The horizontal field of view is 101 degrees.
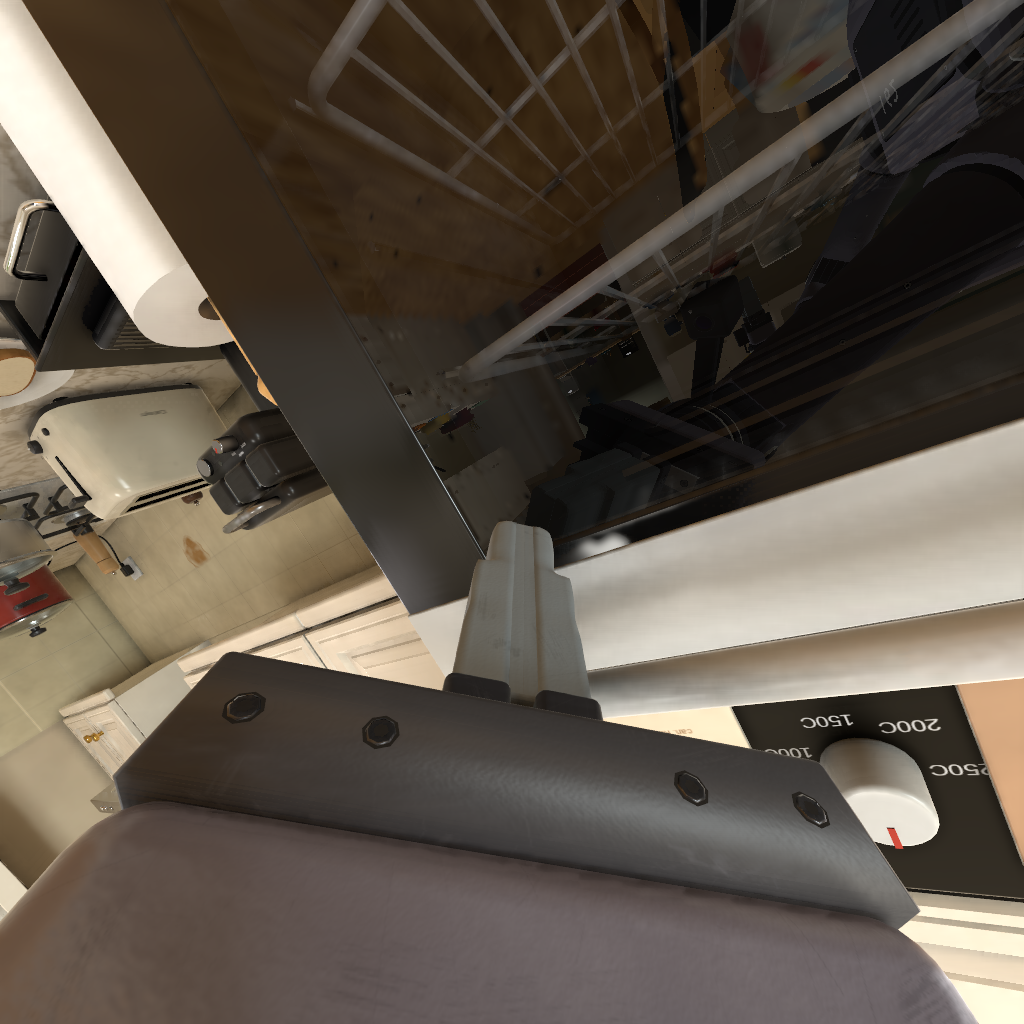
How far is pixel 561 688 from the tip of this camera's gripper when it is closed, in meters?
0.07

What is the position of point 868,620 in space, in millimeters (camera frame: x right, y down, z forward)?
(108, 33, 126)

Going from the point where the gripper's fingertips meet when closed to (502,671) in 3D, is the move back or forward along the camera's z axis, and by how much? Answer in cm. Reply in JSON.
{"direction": "back", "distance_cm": 7.1}

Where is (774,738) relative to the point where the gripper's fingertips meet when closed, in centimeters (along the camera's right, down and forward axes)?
(10.4, 7.4, 1.4)

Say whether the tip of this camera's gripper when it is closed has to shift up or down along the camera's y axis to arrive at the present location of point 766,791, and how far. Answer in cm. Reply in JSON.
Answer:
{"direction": "down", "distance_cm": 2.4}

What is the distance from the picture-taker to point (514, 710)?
0.06 meters

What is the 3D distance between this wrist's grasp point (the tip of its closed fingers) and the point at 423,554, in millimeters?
55

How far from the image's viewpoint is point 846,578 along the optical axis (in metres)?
0.12

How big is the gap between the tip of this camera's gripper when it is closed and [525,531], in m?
0.01

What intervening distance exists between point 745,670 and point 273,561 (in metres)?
1.38

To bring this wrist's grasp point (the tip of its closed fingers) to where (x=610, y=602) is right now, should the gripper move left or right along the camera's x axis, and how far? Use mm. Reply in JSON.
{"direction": "right", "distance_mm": 36}

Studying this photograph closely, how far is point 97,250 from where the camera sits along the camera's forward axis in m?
0.25

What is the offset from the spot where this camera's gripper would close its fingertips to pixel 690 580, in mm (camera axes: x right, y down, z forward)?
(60, 7, -9)

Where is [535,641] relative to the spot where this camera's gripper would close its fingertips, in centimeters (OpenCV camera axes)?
(0.4, 1.2, -5.9)

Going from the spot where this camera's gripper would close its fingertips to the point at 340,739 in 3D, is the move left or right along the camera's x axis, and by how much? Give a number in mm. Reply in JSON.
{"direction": "left", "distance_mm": 23}

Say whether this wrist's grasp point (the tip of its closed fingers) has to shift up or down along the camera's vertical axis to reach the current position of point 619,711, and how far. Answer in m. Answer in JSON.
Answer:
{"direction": "down", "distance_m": 0.042}

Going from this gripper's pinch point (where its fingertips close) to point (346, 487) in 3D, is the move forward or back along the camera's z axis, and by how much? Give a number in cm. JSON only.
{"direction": "forward", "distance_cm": 3.9}

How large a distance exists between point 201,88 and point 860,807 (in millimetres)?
336

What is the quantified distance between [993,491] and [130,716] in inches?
77.81

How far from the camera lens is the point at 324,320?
0.16 meters
